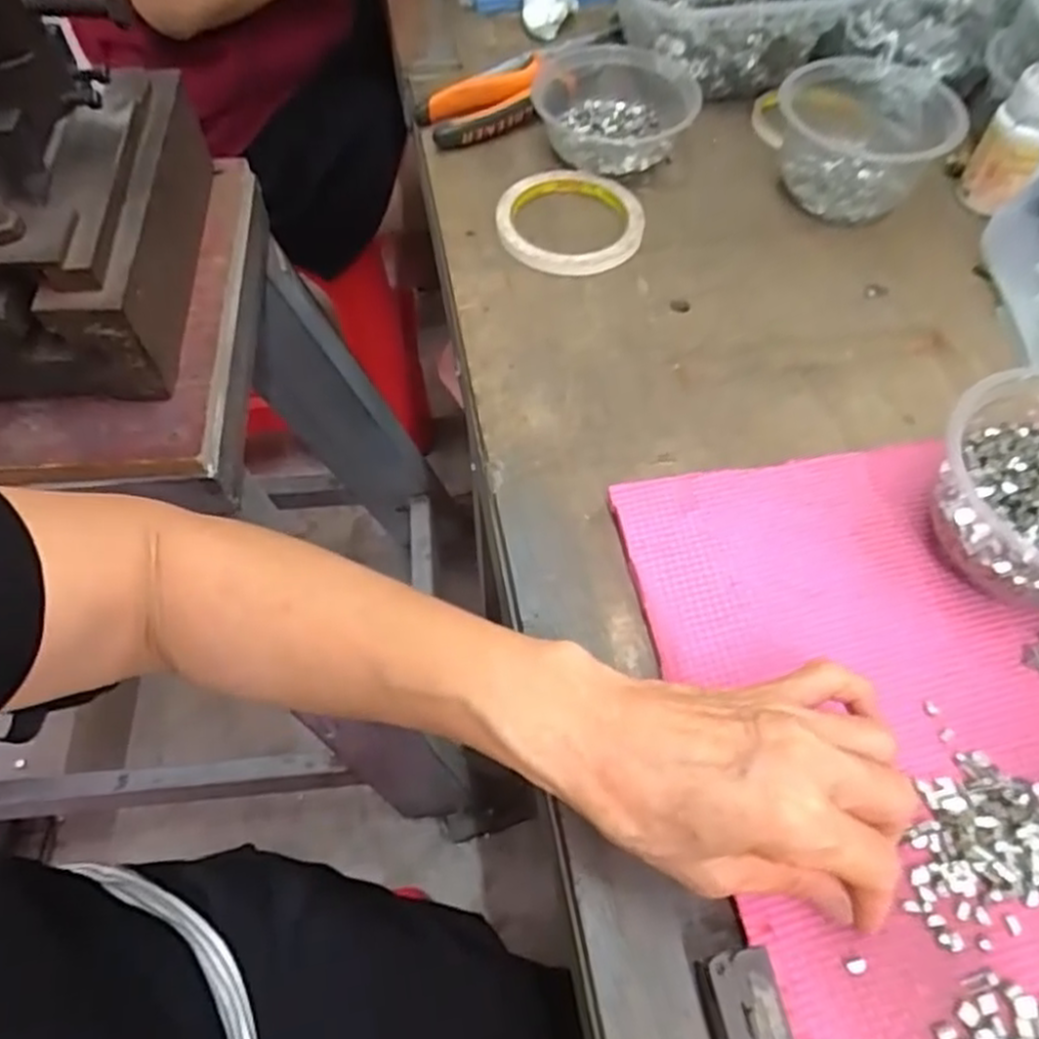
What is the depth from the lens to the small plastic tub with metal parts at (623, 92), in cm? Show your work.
Edges: (532, 102), (702, 102)
Actual size across the line of sight ≈ 12.4 cm
Size in the image = 702 - 532 = 170 px
Focal length ≈ 770 px
Distance from the camera = focal length · actual size / size in the image = 770 · 12.4 / 170 = 56.2 cm
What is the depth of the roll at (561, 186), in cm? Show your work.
Edges: (495, 223), (645, 223)
Actual size across the line of sight ≈ 10.1 cm
Size in the image = 645 - 495 = 150 px
Distance from the camera = focal length · actual size / size in the image = 770 · 10.1 / 150 = 51.8 cm
